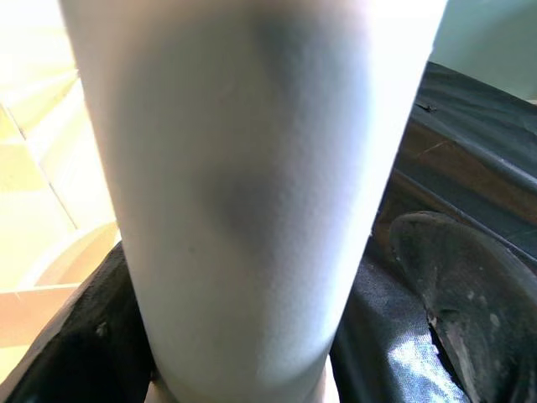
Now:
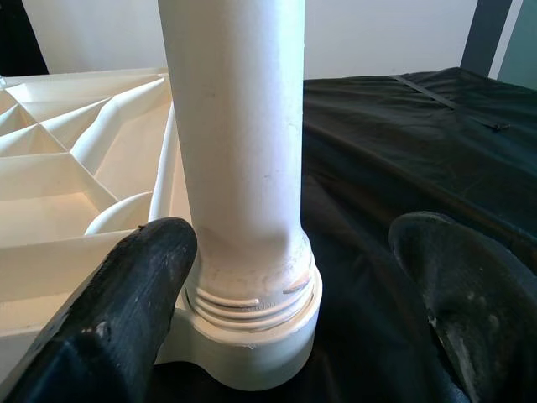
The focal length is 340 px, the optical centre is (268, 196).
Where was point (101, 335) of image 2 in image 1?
on the gripper
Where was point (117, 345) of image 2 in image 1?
on the gripper
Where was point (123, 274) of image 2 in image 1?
on the gripper
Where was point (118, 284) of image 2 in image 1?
on the gripper
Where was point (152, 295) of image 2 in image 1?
on the gripper
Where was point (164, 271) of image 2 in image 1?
on the gripper
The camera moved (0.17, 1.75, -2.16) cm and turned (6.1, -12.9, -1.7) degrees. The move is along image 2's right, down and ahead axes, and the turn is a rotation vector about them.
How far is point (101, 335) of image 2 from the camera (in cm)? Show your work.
Same point in image 1: it moves with the camera, so can't triangulate
Estimated depth ~ 5.5 cm
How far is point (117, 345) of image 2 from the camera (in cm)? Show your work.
Same point in image 1: it moves with the camera, so can't triangulate
Estimated depth ~ 5.8 cm
